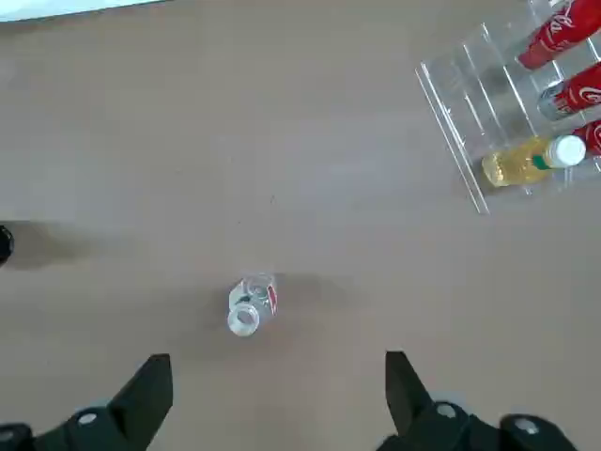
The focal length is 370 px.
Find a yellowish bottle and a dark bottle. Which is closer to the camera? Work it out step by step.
Yellowish bottle: at (526, 163), depth ≈ 55.2 cm
Dark bottle: at (4, 244), depth ≈ 65.7 cm
Compare the depths: 55.2 < 65.7
Closer to the camera: yellowish bottle
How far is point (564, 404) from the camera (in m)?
0.667
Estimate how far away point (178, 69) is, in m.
0.660
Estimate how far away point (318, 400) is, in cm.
67.6
